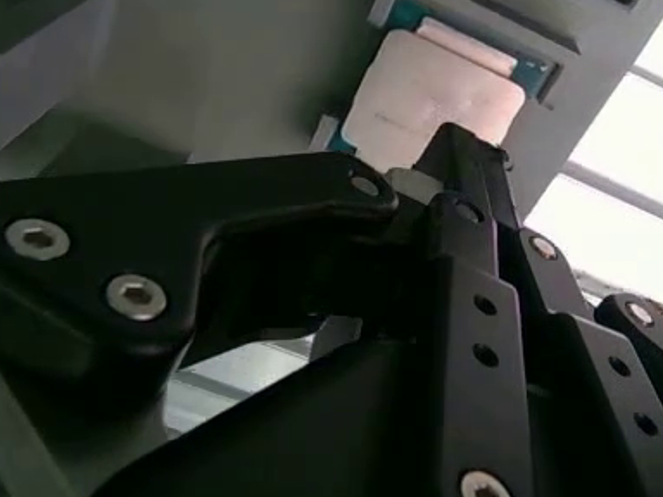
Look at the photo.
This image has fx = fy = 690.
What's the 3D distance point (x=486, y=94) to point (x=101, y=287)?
My estimate is 5.4 inches.
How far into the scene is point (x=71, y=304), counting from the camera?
I'd estimate 2.8 inches.
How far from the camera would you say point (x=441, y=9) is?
6.9 inches.
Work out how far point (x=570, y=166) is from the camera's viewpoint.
Estimated at 8.4 inches.
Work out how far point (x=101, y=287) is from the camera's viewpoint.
2.9 inches.
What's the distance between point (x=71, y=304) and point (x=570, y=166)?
Around 7.1 inches.
